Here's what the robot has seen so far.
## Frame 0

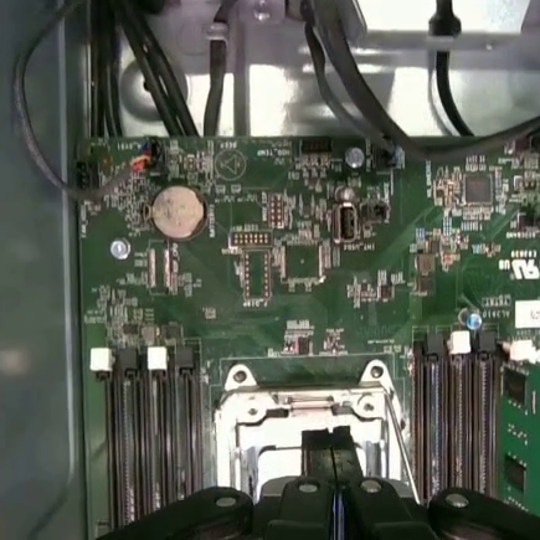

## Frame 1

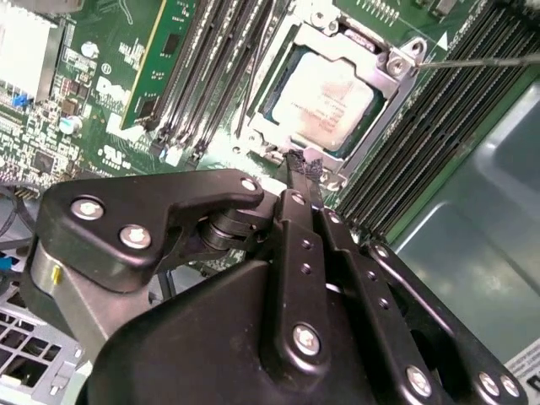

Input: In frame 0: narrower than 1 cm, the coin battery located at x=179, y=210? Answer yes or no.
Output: No.
